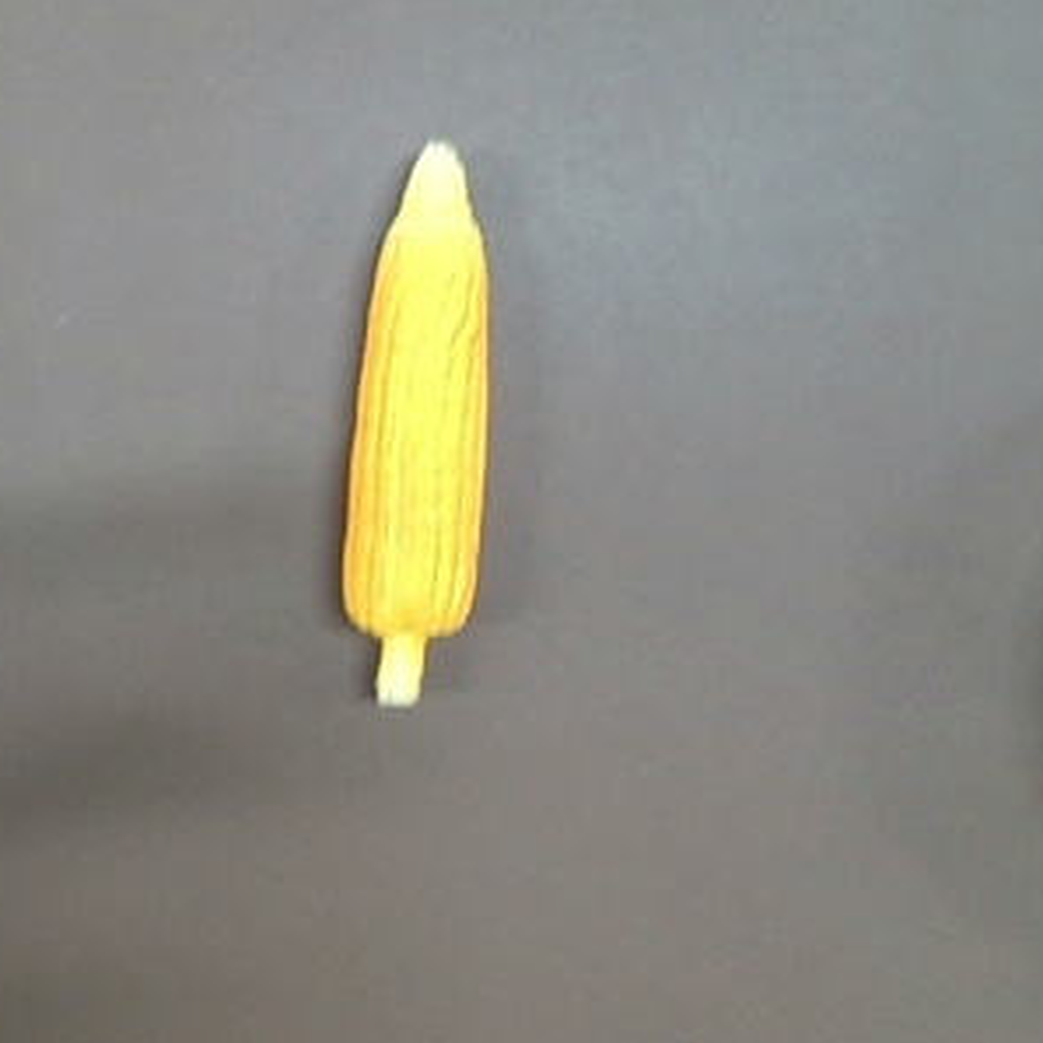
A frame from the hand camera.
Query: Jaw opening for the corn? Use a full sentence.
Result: The corn is roughly 49 millimetres across.
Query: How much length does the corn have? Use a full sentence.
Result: From one end to the other, the corn is roughly 212 millimetres.
